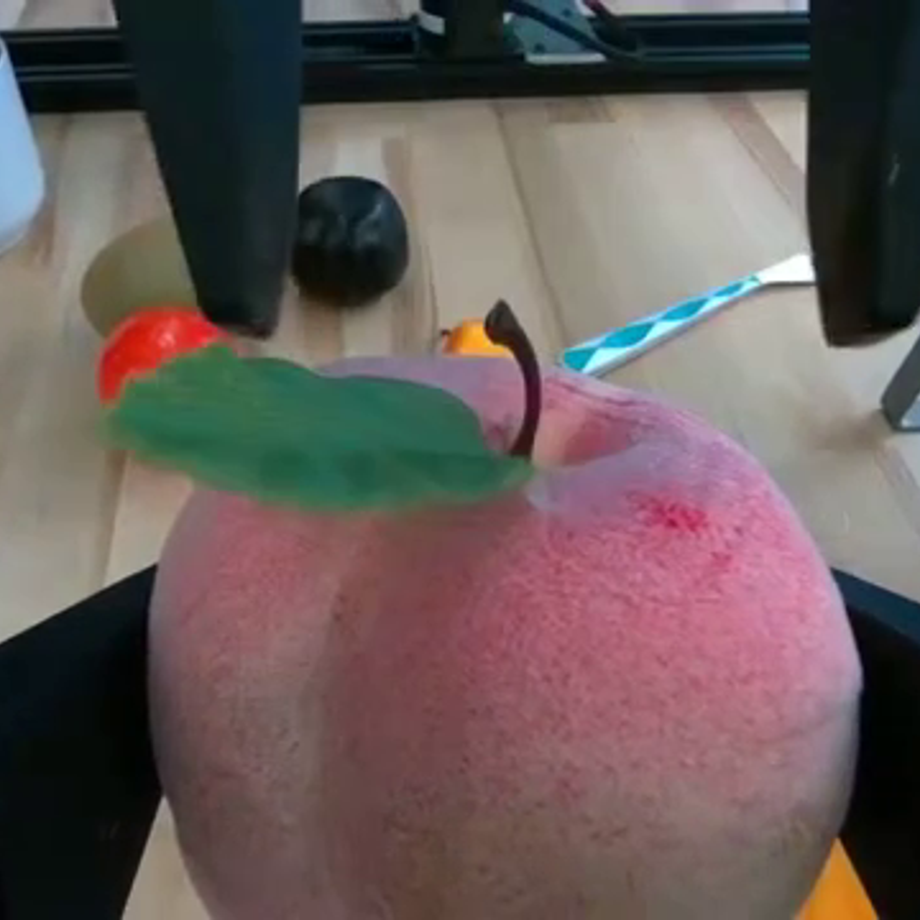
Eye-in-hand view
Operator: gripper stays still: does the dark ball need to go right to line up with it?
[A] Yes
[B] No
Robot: A
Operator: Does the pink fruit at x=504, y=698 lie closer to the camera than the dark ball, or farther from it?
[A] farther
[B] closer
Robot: B
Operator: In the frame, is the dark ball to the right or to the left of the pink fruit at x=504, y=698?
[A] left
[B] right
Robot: A
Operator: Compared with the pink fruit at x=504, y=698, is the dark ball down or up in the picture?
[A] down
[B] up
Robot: B
